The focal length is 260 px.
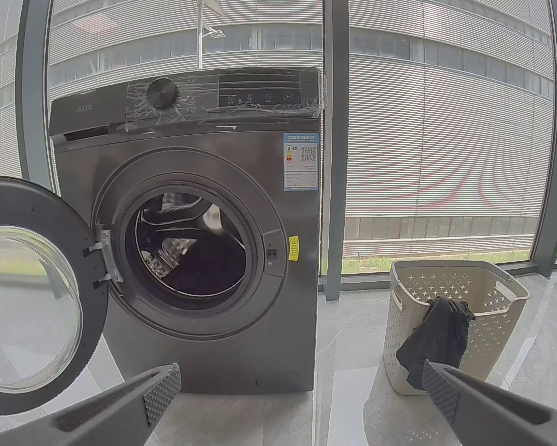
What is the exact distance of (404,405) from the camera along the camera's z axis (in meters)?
0.60

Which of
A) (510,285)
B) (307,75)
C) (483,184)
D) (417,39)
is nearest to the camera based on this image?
(307,75)

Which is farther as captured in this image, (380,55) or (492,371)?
(380,55)

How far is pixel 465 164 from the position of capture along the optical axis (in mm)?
1127

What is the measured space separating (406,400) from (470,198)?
108.9 cm

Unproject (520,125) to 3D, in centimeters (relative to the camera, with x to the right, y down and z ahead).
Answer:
(133.8, -56.9, 105.3)

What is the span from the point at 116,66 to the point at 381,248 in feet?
5.14

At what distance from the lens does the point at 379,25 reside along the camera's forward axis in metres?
0.94

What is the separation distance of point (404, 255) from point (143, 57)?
160.3cm

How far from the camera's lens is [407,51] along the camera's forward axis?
3.186 ft

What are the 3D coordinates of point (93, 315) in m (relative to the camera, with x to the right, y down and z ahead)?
(-0.421, 0.201, 0.498)

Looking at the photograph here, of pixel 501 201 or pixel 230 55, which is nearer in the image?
pixel 230 55

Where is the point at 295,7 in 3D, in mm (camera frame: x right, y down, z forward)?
(60, -941, 944)

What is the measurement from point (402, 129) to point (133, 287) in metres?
1.19

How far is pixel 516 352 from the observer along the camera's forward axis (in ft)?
2.25

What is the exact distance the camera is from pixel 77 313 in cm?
39.9

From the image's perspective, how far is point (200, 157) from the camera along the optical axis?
49.2cm

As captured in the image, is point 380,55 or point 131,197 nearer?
point 131,197

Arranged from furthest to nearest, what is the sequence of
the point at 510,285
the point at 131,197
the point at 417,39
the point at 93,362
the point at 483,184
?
1. the point at 483,184
2. the point at 417,39
3. the point at 93,362
4. the point at 510,285
5. the point at 131,197

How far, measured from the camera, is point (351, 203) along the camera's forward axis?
46.82 inches

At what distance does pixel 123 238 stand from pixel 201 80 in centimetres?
37.2

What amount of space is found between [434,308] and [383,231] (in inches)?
30.07

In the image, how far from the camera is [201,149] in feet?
1.59
